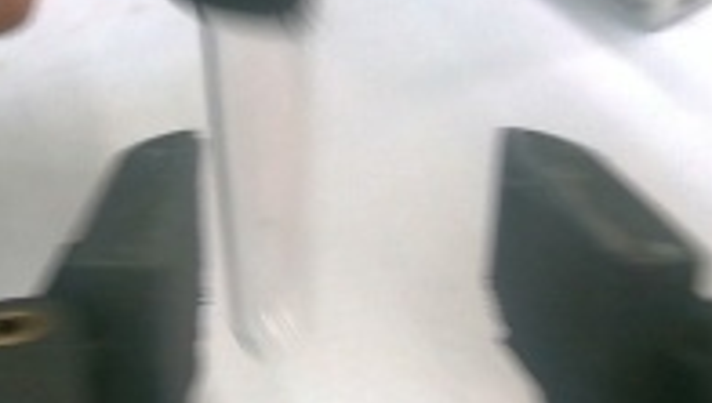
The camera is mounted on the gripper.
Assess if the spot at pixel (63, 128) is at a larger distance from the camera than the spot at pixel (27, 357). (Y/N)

Y

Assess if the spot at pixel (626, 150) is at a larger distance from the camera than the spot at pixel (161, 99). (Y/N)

N

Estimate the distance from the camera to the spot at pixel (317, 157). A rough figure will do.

Somewhere near 280 mm.

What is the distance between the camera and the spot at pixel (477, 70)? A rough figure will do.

Its depth is about 299 mm.

